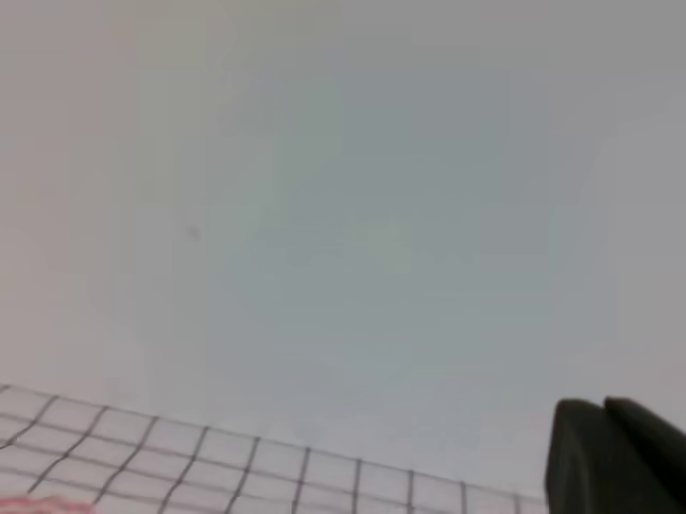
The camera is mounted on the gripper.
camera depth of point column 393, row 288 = 53.7 centimetres
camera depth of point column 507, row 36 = 45.7 centimetres
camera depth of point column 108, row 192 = 53.5 centimetres
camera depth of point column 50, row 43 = 49.7 centimetres
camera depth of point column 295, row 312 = 55.4 centimetres
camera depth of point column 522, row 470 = 57.7 centimetres
